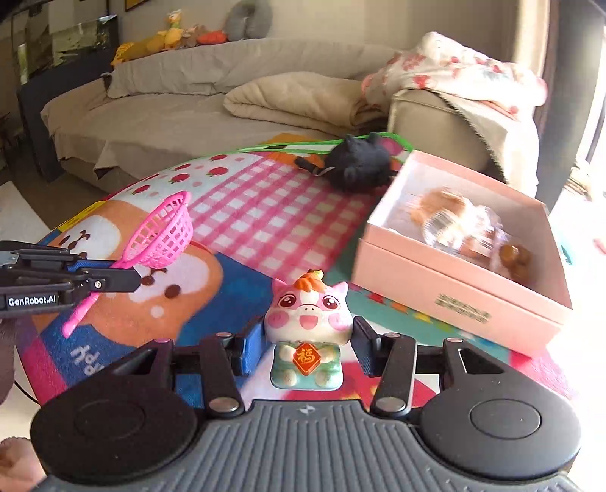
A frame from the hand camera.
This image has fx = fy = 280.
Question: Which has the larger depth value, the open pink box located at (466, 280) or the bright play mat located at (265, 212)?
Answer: the bright play mat

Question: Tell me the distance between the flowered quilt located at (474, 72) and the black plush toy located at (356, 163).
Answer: 34.0 cm

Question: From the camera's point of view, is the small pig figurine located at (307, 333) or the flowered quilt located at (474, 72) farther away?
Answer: the flowered quilt

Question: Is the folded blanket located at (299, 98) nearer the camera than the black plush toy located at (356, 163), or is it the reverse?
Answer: the black plush toy

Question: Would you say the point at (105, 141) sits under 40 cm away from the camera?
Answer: no

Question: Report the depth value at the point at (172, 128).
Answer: 81.2 cm

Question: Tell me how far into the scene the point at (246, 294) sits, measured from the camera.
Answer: 24.3 cm

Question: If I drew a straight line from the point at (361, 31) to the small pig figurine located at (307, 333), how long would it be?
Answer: 136.5 cm

